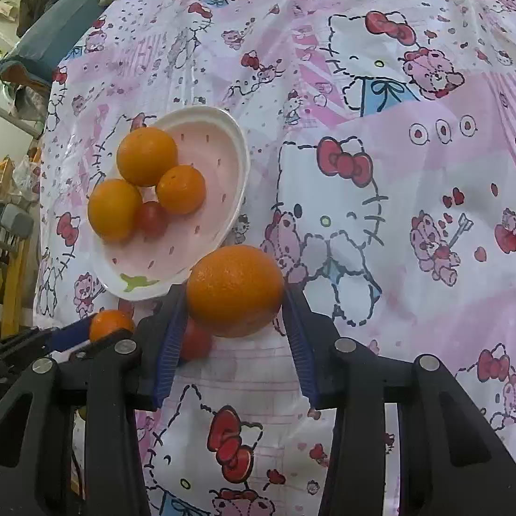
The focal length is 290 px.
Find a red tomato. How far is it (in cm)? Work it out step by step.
Pixel: (151, 214)
Opposite edges: (142, 205), (163, 234)
Apparent size = √((163 - 142)² + (234 - 205)²) = 36 px
True size ≈ 3.3 cm
Distance from the camera = focal length · true size / apparent size = 290 · 3.3 / 36 = 26.6 cm
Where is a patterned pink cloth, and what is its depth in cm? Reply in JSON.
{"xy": [419, 77], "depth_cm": 17.7}
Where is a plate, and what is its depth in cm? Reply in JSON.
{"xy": [136, 269], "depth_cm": 25.9}
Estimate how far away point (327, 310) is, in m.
0.168
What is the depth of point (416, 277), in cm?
14.7
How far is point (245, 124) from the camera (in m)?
0.260
